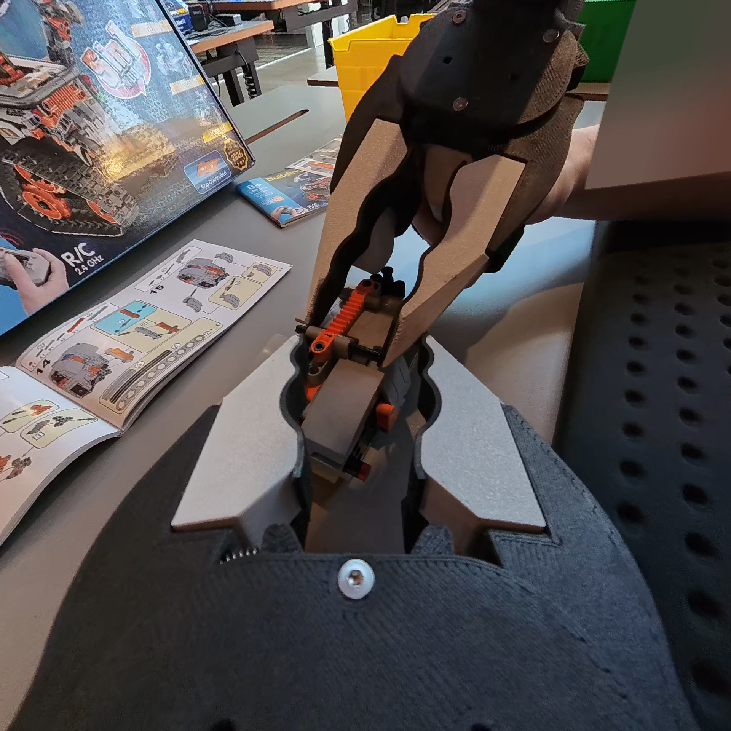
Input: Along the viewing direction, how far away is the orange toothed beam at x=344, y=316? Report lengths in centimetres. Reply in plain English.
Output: It's 15.4 cm away.
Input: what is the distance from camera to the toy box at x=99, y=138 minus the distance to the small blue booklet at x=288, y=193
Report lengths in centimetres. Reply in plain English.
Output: Estimated -10.9 cm.
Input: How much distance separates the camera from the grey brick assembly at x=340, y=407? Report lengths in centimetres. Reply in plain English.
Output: 13.4 cm, roughly.
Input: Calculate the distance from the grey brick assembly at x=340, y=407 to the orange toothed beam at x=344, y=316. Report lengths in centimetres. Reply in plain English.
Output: Straight line: 4.7 cm.
